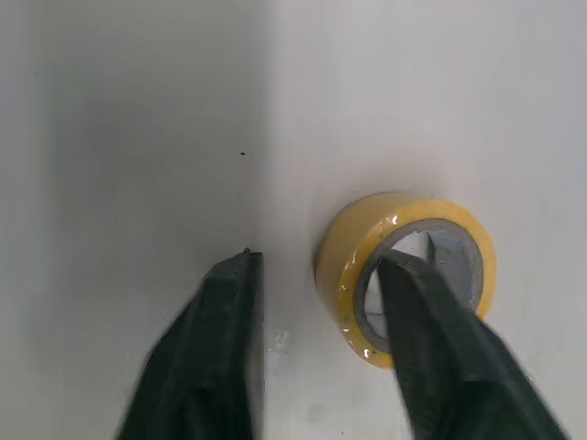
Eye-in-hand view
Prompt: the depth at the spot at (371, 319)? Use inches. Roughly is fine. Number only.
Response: 4

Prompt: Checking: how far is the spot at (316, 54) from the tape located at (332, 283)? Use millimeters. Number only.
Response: 55

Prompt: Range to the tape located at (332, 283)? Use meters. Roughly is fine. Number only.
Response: 0.09

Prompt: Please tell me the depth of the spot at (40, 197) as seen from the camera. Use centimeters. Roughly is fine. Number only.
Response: 7

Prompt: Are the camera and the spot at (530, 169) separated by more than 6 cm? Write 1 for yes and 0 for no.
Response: 1

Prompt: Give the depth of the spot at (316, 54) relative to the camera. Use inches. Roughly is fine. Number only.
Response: 3

